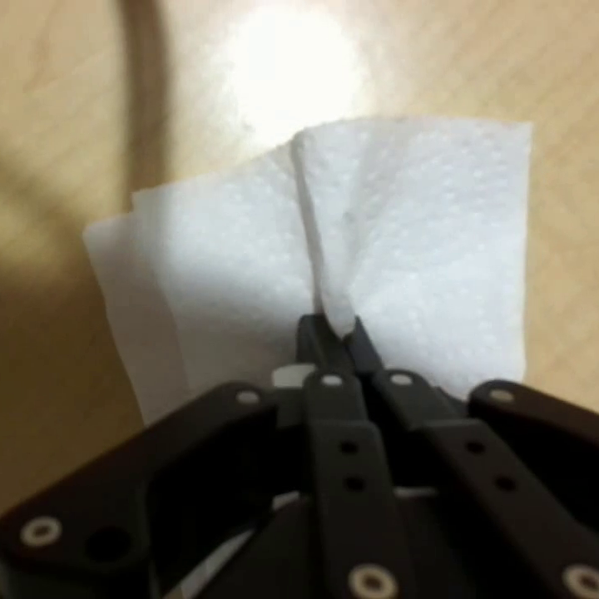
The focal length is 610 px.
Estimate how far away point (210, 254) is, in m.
0.171
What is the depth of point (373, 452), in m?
0.097
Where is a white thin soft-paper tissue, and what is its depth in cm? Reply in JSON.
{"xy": [360, 225], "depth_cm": 16.4}
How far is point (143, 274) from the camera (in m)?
0.179
